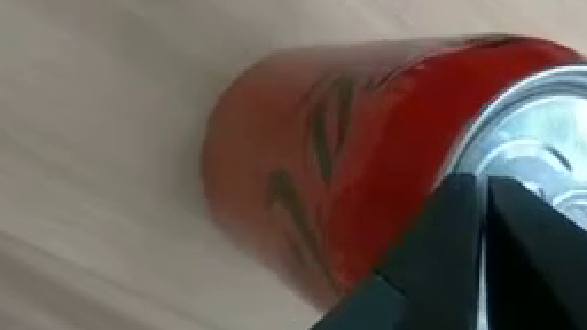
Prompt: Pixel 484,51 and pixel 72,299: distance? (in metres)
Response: about 0.177 m

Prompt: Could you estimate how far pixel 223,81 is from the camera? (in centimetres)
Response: about 22.5 cm

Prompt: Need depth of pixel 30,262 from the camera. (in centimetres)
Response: about 25.4 cm

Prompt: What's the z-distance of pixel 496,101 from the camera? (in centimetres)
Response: about 11.5 cm

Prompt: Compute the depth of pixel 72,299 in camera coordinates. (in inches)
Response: about 10.2 in

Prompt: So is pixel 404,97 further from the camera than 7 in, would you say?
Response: no

